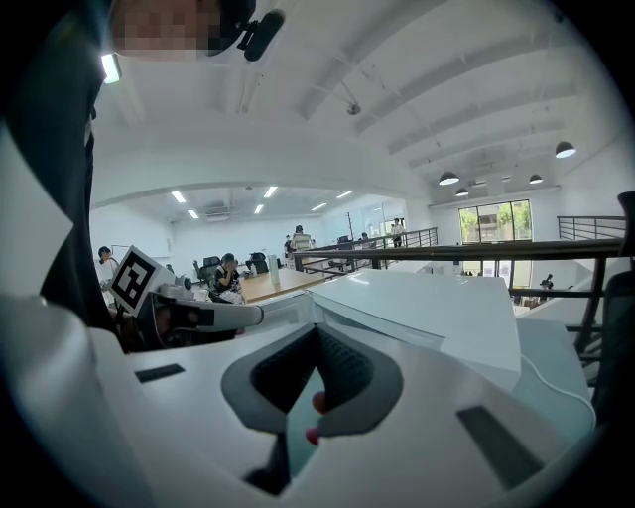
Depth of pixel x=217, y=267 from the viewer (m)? Around 2.249 metres
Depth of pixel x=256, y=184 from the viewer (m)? Around 2.119 metres
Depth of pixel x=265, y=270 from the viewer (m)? Around 2.289 metres
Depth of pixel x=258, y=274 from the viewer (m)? Around 2.172 metres
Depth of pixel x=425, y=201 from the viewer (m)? Around 5.061 metres
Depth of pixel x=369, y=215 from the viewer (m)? Around 4.821 metres
